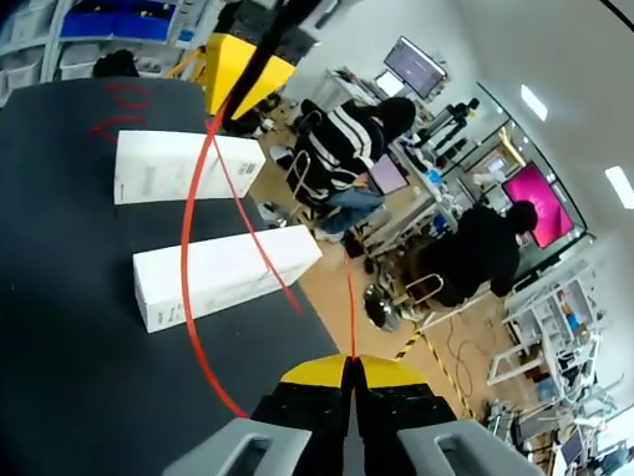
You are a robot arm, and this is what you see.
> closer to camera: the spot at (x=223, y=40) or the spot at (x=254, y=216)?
the spot at (x=223, y=40)
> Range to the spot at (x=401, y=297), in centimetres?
169.0 centimetres
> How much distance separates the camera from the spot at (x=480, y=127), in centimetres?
445.5 centimetres
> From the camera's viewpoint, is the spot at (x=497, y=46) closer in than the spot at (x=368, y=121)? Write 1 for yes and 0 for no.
0
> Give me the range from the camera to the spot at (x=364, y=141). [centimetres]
109.6 centimetres
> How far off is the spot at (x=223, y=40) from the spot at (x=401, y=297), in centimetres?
178.2 centimetres
